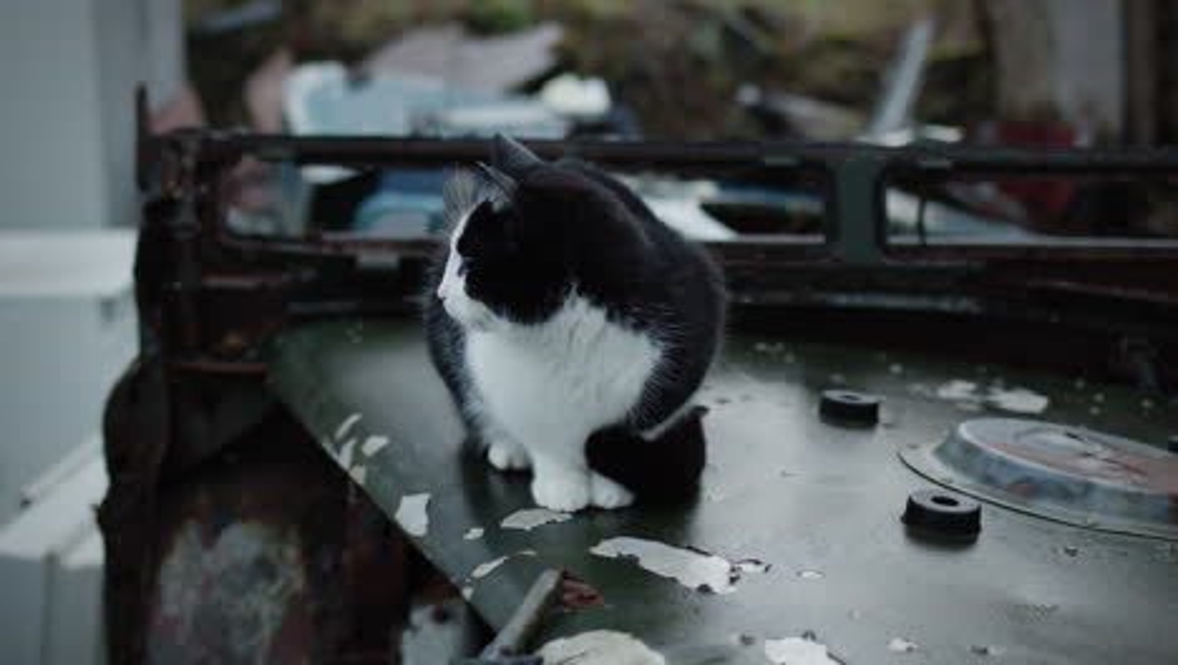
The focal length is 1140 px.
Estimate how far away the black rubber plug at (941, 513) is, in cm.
129.2
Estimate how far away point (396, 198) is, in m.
4.266
